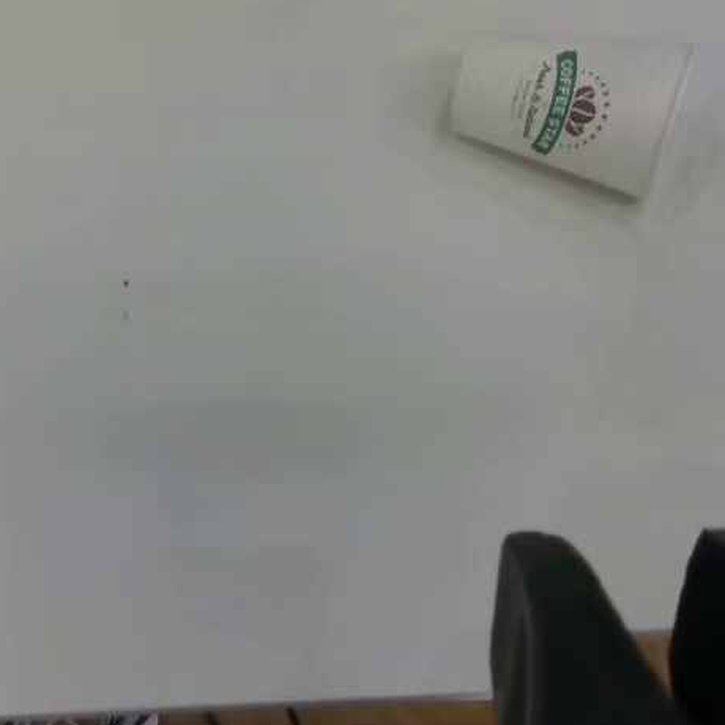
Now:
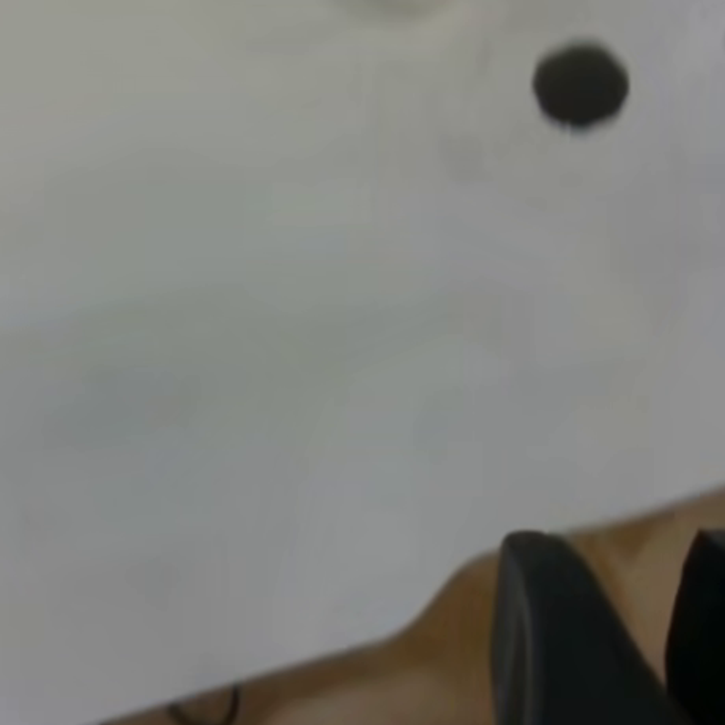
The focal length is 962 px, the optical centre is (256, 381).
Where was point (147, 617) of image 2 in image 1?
[262, 618]
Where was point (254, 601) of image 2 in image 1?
[369, 628]
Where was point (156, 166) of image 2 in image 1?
[350, 208]
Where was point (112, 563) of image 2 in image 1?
[239, 560]
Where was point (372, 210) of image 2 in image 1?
[551, 284]
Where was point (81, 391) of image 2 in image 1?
[240, 396]
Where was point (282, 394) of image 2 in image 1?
[432, 438]
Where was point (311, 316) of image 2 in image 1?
[473, 370]
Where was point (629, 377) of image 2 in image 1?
out of view
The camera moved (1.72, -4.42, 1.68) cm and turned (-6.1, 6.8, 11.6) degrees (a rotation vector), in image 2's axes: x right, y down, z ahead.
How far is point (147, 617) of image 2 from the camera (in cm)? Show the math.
In image 1: (262, 618)
Lens distortion: small
Corrected for the turn = (262, 618) rotated by (6.1, -6.8, -11.6) degrees = (186, 518)
Shift in y = 518 - 617 = -99 px
Pixels from centre = 518 - 381 = 137 px
Depth = (focal length * move down - pixels from centre * move ahead) / shift = (962 * (-4.42) - 137 * 1.68) / (-99) = (-4252.04 - 230.16) / (-99) = -4482.2 / (-99) = 45.3 cm
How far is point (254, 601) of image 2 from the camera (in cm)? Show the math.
In image 1: (369, 628)
Lens distortion: small
Corrected for the turn = (369, 628) rotated by (6.1, -6.8, -11.6) degrees = (290, 505)
Shift in y = 505 - 601 = -96 px
Pixels from centre = 505 - 381 = 124 px
Depth = (focal length * move down - pixels from centre * move ahead) / shift = (962 * (-4.42) - 124 * 1.68) / (-96) = (-4252.04 - 208.32) / (-96) = -4460.36 / (-96) = 46.5 cm
